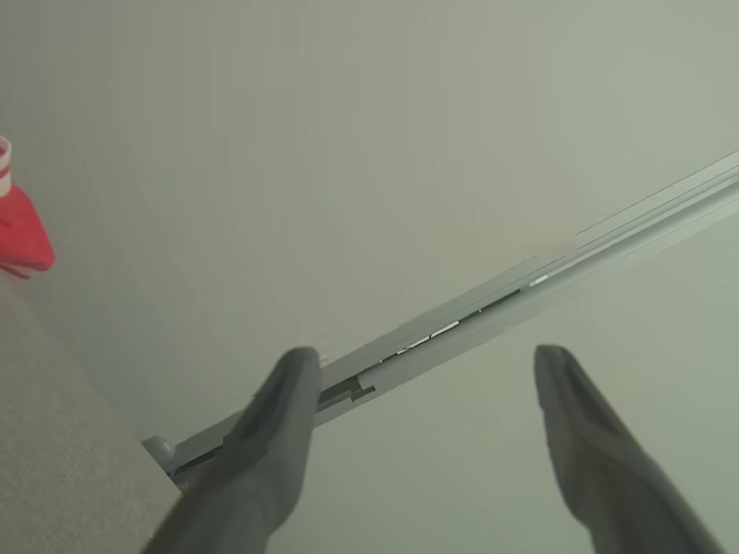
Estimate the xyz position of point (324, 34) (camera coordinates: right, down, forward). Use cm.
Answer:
(-4.7, -26.7, 62.6)

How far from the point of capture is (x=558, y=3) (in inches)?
24.76

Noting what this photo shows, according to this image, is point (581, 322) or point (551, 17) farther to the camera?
point (581, 322)

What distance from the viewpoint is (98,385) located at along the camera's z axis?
2.254 ft

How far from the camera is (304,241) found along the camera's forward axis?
0.67 metres

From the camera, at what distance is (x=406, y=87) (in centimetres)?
63.9

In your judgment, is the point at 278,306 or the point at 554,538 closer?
the point at 278,306

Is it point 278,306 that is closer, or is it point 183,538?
point 183,538

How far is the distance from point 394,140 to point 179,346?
361 millimetres

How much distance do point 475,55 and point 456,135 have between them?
0.09 m

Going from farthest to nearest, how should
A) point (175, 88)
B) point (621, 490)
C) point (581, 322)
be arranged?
point (581, 322) → point (175, 88) → point (621, 490)

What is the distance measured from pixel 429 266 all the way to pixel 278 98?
25.9 centimetres

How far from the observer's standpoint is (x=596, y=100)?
2.128 feet

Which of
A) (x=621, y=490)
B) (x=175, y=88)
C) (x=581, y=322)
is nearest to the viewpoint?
(x=621, y=490)

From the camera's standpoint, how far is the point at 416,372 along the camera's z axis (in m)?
0.72

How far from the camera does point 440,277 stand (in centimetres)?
68.3

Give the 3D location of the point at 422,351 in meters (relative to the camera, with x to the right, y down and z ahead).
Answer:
(0.071, 0.100, 0.713)

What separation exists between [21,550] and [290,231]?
1.478ft

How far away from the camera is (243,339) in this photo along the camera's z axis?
68.7 cm

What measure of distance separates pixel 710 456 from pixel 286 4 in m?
0.83

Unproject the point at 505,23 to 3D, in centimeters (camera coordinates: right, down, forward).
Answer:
(15.7, -29.2, 63.0)

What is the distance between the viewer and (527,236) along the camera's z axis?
2.224ft

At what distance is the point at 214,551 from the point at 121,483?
351 mm
